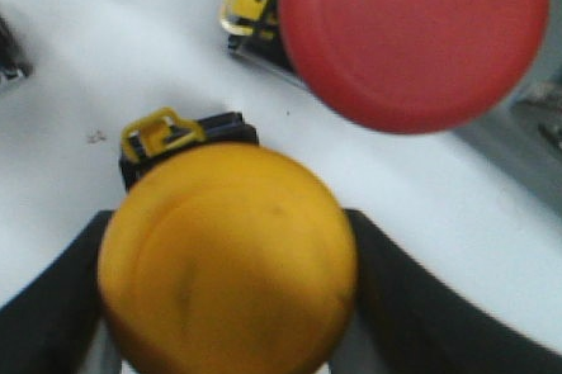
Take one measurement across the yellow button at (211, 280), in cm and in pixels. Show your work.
Actual size ≈ 4.0 cm
Endpoints: (108, 318), (351, 231)
Size in the image = √((351 − 108)² + (318 − 231)²) = 258 px
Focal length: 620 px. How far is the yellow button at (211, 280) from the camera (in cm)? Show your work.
Depth = focal length × actual size / size in the image = 620 × 4.0 / 258 = 9.6 cm
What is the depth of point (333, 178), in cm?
16.5
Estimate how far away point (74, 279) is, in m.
0.092
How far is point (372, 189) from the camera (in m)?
0.166
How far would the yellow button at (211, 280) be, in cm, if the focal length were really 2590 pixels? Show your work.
Depth = focal length × actual size / size in the image = 2590 × 4.0 / 258 = 40.2 cm
